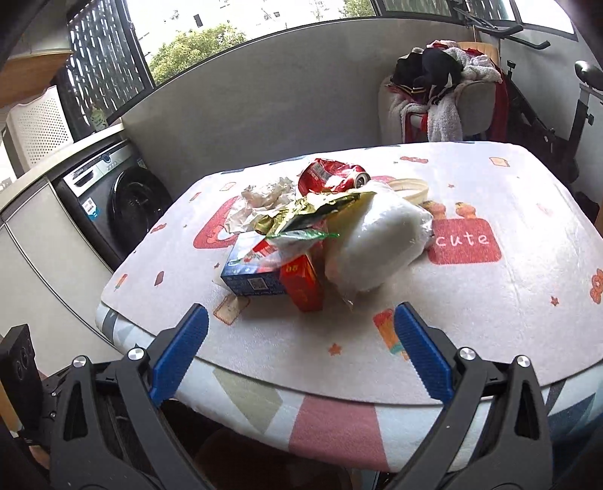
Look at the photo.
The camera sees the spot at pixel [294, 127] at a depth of 114.2 centimeters.
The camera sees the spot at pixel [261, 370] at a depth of 19.2 centimeters.
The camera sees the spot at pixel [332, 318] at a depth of 21.4 centimeters.
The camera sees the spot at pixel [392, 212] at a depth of 18.5 centimeters.
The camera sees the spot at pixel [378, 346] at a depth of 17.6 centimeters.
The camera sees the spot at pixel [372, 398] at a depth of 14.4 centimeters.
